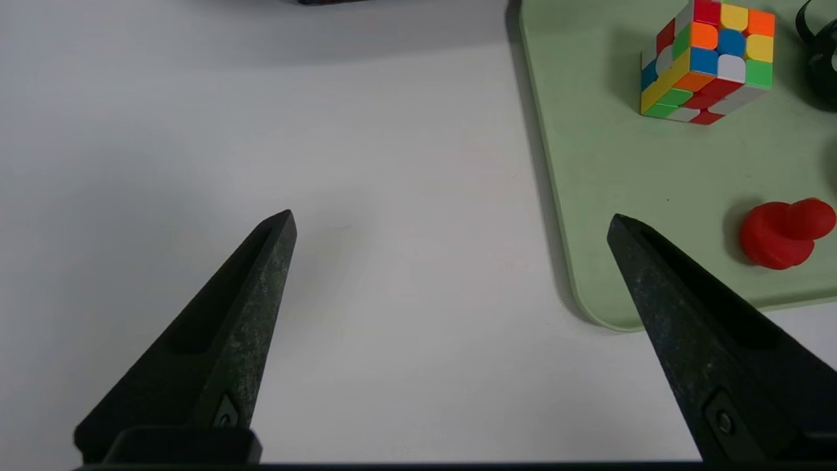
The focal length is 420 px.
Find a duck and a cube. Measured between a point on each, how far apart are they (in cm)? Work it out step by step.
Duck: at (781, 233), depth ≈ 27.6 cm
Cube: at (709, 62), depth ≈ 26.2 cm
Gap across the image ≈ 12.1 cm
Depth gap = 27.6 − 26.2 = 1.4 cm
Total distance = √(gap across the image² + depth gap²) = √(12.1² + 1.4²) = 12.2 cm
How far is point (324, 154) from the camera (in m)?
0.292
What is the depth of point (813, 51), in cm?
31.6
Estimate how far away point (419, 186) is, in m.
0.293
